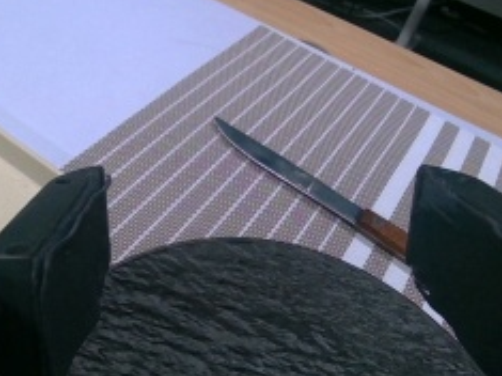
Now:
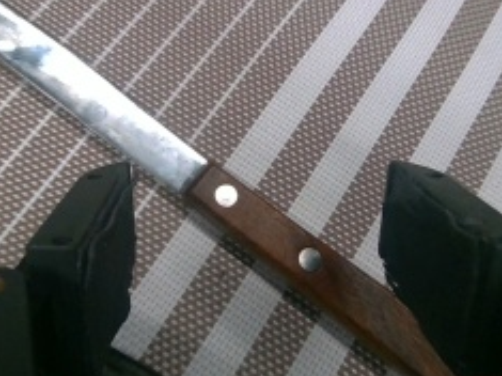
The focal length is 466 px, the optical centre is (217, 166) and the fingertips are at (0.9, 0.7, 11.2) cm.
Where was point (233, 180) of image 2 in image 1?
[378, 216]
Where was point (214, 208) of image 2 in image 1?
[373, 227]
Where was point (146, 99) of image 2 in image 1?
[326, 181]
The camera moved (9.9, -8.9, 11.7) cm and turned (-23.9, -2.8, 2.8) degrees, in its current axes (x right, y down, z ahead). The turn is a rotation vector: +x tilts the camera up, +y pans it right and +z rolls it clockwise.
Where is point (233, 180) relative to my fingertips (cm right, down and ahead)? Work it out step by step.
Match in image 1: (378, 216)
Lens distortion: small
Corrected for the turn = (378, 216) rotated by (23.9, 2.8, -2.8) degrees = (410, 6)
Shift in x = 410 − 233 = 177 px
Pixels from centre = 410 − 217 = 193 px
Depth = (focal length × move right − pixels from centre × move ahead) ÷ shift = (466 × 9.9 − 193 × 11.7) ÷ 177 = (4613.4 − 2258.1) ÷ 177 = 2355.3 ÷ 177 = 13.3 cm
Right of the camera = (x − centre x) × depth ÷ focal length = (233 − 217) × 13.3 ÷ 466 = 0.5 cm
Down from the camera = (y − centre y) × depth ÷ focal length = (180 − 166) × 13.3 ÷ 466 = 0.4 cm
From the fingertips = (right, down, depth) − fingertips = (0.5, 0.4, 13.3) − (0.9, 0.7, 11.2) = (-0.4, -0.3, 2.1) cm
Between the fingers? no
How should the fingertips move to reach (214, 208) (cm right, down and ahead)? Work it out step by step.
Match in image 1: (373, 227)
Lens distortion: small
Corrected for the turn = (373, 227) rotated by (23.9, 2.8, -2.8) degrees = (403, 19)
Shift in x = 403 − 214 = 189 px
Pixels from centre = 403 − 217 = 186 px
Depth = (focal length × move right − pixels from centre × move ahead) ÷ shift = (466 × 9.9 − 186 × 11.7) ÷ 189 = (4613.4 − 2176.2) ÷ 189 = 2437.2 ÷ 189 = 12.9 cm
Right of the camera = (x − centre x) × depth ÷ focal length = (214 − 217) × 12.9 ÷ 466 = -0.1 cm
Down from the camera = (y − centre y) × depth ÷ focal length = (208 − 166) × 12.9 ÷ 466 = 1.2 cm
From the fingertips = (right, down, depth) − fingertips = (-0.1, 1.2, 12.9) − (0.9, 0.7, 11.2) = (-1.0, 0.5, 1.7) cm
Between the fingers? maybe
